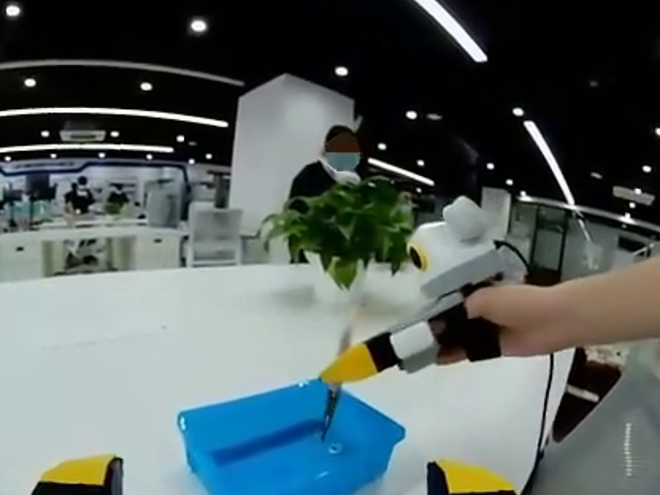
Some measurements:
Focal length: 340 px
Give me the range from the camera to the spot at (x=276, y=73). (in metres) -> 3.315 metres.
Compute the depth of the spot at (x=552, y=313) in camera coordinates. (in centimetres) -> 21.9 centimetres.
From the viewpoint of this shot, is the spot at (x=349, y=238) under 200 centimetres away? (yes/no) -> Yes.
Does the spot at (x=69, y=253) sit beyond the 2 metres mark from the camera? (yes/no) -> Yes.
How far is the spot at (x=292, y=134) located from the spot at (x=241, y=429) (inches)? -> 124.6 inches.
